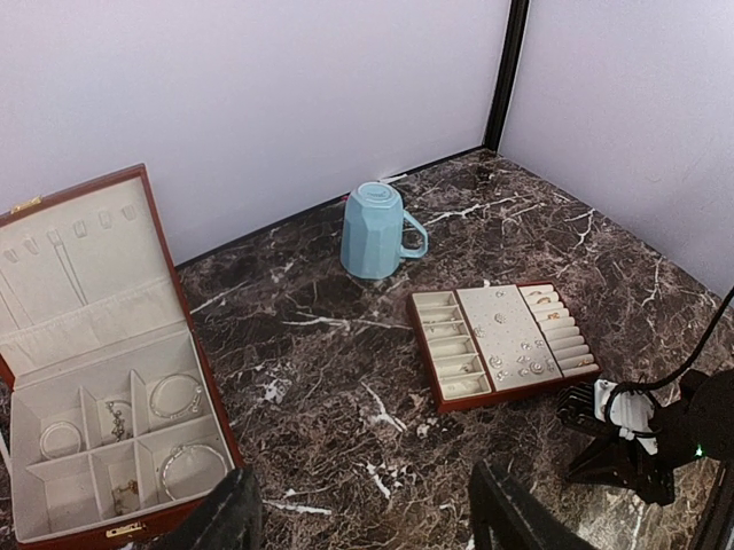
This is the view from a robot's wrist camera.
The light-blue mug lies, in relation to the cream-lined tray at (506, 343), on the left side of it in the image.
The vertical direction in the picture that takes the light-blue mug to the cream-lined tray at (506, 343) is down.
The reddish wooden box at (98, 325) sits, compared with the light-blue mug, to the left in the photo.
